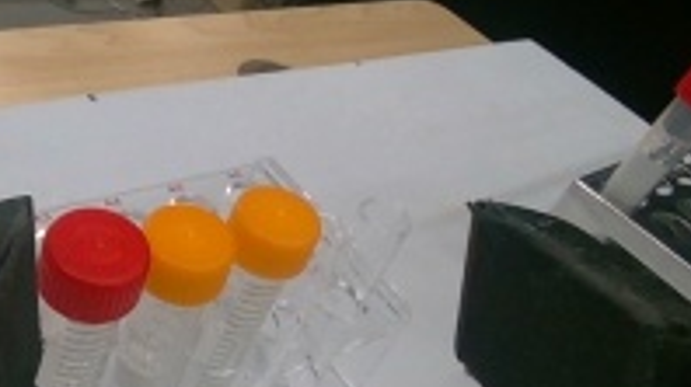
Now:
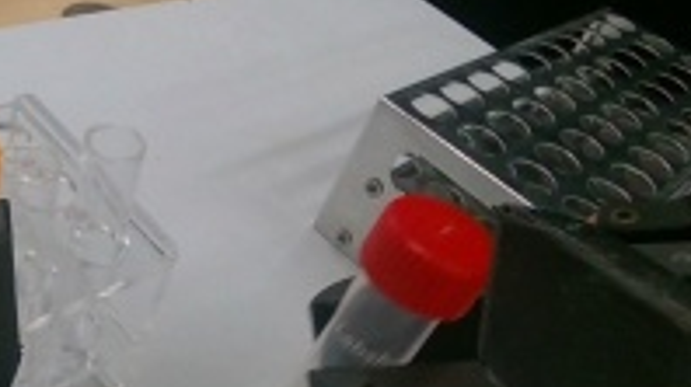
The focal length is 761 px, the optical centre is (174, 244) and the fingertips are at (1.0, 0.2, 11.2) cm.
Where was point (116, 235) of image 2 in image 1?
[360, 296]
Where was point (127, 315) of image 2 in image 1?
[352, 366]
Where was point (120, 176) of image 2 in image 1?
[374, 244]
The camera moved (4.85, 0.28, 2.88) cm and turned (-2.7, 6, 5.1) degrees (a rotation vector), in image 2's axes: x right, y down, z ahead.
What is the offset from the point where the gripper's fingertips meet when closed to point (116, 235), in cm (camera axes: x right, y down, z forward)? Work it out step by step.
Same point in image 1: (360, 296)
Lens distortion: small
Corrected for the turn = (360, 296) rotated by (2.7, -6, -5.1) degrees = (279, 247)
Parallax in x = 279 - 116 = 163 px
Pixels from centre = 279 - 174 = 105 px
Depth = (focal length * move right - pixels from centre * move ahead) / parallax = (761 * 4.85 - 105 * 2.88) / 163 = (3690.85 - 302.4) / 163 = 3388.45 / 163 = 20.8 cm
Right of the camera = (x - centre x) * depth / focal length = (116 - 174) * 20.8 / 761 = -1.6 cm
Down from the camera = (y - centre y) * depth / focal length = (235 - 244) * 20.8 / 761 = -0.2 cm
Offset = (right, down, depth) - fingertips = (-1.6, -0.2, 20.8) - (1.0, 0.2, 11.2) = (-2.6, -0.4, 9.6) cm
Between the fingers? no
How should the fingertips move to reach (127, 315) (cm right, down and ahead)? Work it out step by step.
Same point in image 1: (352, 366)
Lens distortion: small
Corrected for the turn = (352, 366) rotated by (2.7, -6, -5.1) degrees = (277, 315)
Parallax in x = 277 - 127 = 150 px
Pixels from centre = 277 - 174 = 103 px
Depth = (focal length * move right - pixels from centre * move ahead) / parallax = (761 * 4.85 - 103 * 2.88) / 150 = (3690.85 - 296.64) / 150 = 3394.21 / 150 = 22.6 cm
Right of the camera = (x - centre x) * depth / focal length = (127 - 174) * 22.6 / 761 = -1.4 cm
Down from the camera = (y - centre y) * depth / focal length = (315 - 244) * 22.6 / 761 = 2.1 cm
Offset = (right, down, depth) - fingertips = (-1.4, 2.1, 22.6) - (1.0, 0.2, 11.2) = (-2.4, 1.9, 11.4) cm
Between the fingers? no
